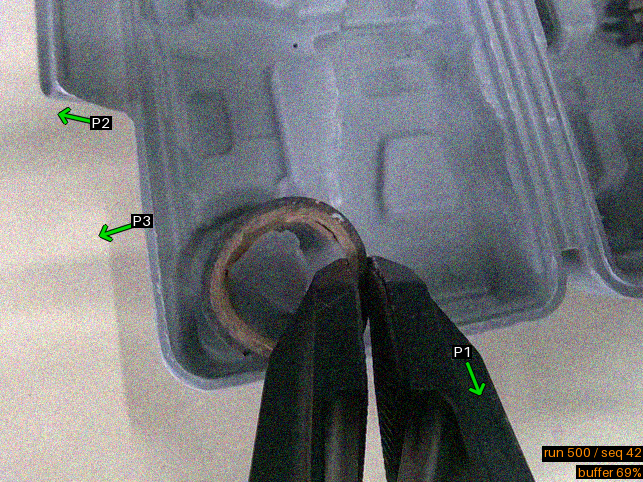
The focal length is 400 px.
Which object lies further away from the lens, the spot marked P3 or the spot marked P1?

the spot marked P3

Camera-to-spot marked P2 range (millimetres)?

roughly 130 millimeters

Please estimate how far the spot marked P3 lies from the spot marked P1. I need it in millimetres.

roughly 114 millimeters

